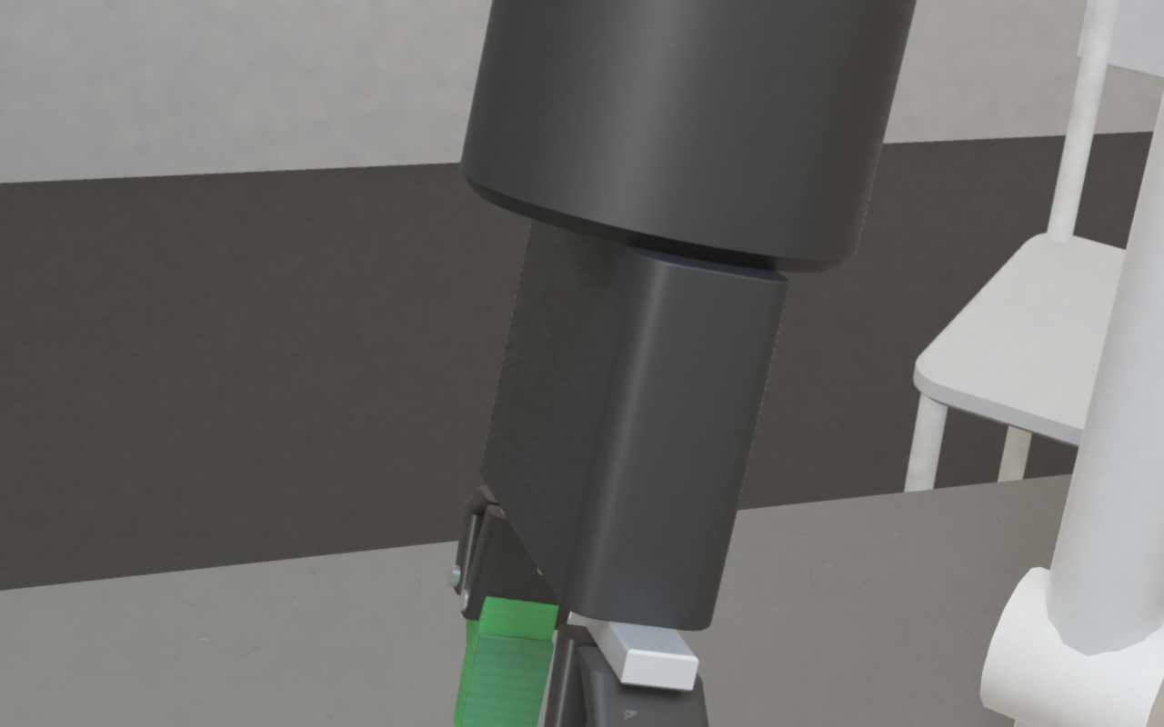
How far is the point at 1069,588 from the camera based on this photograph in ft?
2.561

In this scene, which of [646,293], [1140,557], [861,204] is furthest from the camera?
[1140,557]

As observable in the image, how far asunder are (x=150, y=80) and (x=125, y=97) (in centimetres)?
4.9

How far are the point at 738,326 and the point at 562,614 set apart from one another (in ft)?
0.363

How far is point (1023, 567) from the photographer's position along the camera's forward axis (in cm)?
107.3

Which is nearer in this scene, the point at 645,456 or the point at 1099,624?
the point at 645,456

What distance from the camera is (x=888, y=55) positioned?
0.350m

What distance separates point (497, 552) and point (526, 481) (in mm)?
40

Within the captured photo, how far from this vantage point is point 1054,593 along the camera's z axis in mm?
789

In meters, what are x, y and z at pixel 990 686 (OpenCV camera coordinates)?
(0.159, 0.126, 0.804)

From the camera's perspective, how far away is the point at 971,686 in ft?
3.216

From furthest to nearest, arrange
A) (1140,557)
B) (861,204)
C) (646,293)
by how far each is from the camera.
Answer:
(1140,557)
(861,204)
(646,293)

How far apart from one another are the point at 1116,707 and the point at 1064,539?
0.065 metres

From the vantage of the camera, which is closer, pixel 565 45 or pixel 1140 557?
pixel 565 45

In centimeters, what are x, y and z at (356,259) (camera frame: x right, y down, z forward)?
(-34.7, -16.1, 319.6)

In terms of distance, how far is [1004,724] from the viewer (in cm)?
95.7

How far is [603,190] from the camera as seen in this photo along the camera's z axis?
13.31 inches

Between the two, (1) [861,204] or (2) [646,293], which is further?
(1) [861,204]

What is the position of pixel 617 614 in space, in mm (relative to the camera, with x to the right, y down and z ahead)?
(6, 42, 344)

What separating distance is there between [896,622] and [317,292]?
2.153 meters

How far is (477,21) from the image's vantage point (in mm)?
3435

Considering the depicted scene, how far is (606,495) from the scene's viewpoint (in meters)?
0.339

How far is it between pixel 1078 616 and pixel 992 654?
3.8cm
